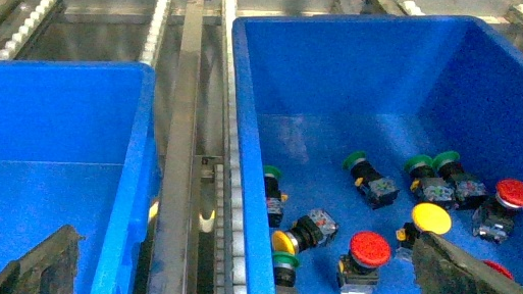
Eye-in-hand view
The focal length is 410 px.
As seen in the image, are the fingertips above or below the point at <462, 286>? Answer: above
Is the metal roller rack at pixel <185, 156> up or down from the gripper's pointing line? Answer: down
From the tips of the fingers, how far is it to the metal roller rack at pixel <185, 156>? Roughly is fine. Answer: 18 inches
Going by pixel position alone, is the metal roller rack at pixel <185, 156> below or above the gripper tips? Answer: above
